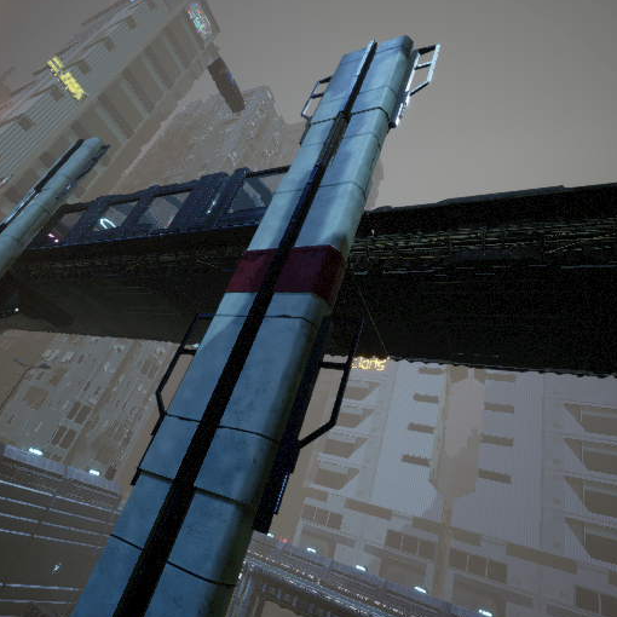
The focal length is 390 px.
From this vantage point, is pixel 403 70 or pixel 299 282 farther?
pixel 403 70

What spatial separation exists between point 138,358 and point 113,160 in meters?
26.3

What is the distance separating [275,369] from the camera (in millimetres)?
5937

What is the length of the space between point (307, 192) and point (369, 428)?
72.1 m

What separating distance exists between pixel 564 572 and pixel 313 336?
67536 millimetres

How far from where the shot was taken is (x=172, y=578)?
4.61m

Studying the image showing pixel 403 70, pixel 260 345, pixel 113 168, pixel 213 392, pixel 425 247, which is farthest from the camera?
pixel 113 168

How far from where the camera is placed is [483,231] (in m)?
7.72

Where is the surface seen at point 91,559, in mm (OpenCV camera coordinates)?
(-18412, 21284, 31104)

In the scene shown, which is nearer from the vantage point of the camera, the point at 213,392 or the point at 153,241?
the point at 213,392

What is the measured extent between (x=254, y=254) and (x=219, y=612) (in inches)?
231

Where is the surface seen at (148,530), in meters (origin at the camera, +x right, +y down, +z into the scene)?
(-2.23, 3.08, 5.13)

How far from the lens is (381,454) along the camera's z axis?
70.6 meters

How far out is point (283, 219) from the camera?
8.27 m

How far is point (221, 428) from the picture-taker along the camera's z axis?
5.64 meters

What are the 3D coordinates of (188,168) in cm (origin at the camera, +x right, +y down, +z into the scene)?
(-2015, -2308, 6575)

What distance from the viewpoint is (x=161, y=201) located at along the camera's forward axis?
191 feet

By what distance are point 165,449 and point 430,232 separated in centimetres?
657

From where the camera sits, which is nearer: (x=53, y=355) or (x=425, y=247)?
(x=425, y=247)

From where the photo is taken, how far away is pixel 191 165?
66.2 m

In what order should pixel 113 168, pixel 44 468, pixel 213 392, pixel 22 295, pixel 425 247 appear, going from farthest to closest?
1. pixel 113 168
2. pixel 44 468
3. pixel 22 295
4. pixel 425 247
5. pixel 213 392

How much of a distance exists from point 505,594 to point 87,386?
62693 mm

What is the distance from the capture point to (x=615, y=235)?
22.4 feet
